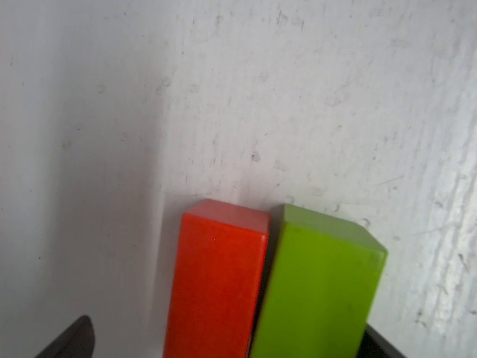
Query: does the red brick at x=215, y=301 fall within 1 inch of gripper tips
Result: Yes
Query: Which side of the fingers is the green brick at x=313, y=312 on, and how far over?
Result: Right 1.1 inches
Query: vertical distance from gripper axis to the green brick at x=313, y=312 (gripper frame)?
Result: Up 0.7 inches
